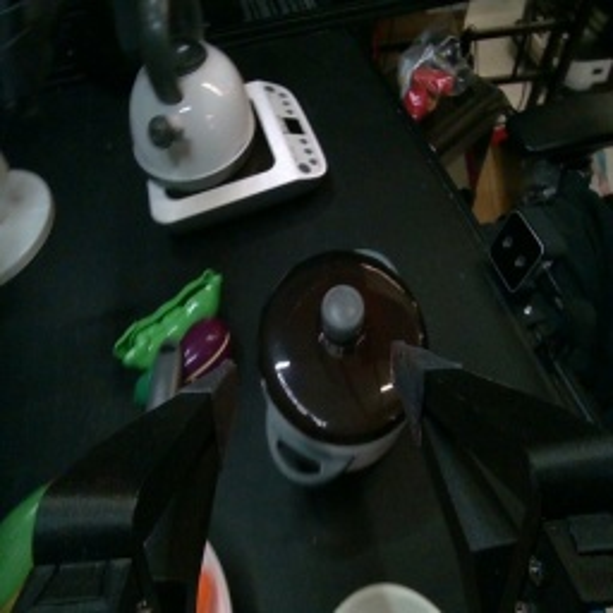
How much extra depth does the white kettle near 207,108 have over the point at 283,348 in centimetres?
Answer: 11.1cm.
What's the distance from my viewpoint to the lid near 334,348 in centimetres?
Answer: 24.0cm.
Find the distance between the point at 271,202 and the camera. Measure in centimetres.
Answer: 40.2cm.
